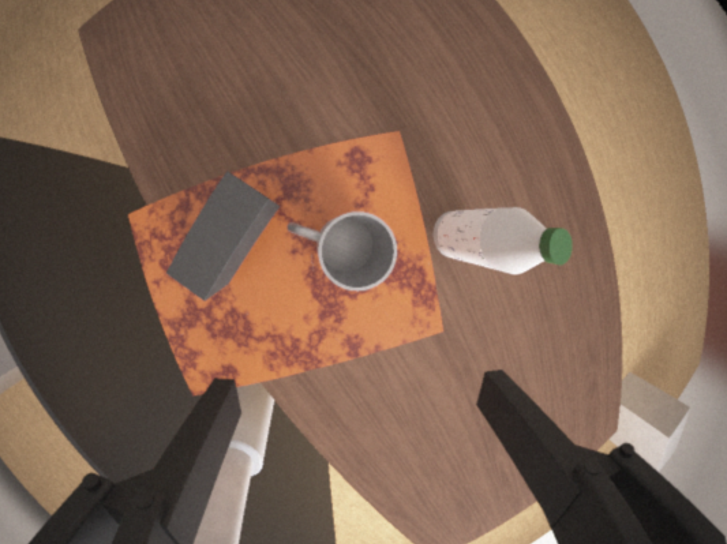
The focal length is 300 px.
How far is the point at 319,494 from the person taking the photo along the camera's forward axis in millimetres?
912

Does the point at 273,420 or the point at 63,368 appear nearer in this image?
the point at 63,368

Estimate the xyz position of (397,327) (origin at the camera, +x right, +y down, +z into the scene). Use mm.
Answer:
(48, 78, 411)

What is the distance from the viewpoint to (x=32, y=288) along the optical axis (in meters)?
0.29

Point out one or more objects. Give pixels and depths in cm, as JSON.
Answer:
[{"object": "mug", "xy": [353, 250], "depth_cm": 38.0}, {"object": "box", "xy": [221, 236], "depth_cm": 26.2}, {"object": "bottle", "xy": [501, 239], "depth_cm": 25.3}]

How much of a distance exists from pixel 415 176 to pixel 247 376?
0.36 m

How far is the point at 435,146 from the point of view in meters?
0.38

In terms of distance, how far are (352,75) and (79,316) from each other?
0.66 metres

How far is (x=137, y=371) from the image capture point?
49.1cm

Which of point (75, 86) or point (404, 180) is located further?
point (75, 86)

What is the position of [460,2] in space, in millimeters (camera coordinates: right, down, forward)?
(181, -470, 351)

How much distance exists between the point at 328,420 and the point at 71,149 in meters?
1.85

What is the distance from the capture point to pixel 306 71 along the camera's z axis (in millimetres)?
337

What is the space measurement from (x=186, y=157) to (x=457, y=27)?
46.4cm

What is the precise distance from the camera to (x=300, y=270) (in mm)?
376

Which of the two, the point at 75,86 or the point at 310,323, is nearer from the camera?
the point at 310,323

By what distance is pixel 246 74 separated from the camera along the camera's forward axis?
32.3 cm

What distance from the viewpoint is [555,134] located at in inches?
16.28
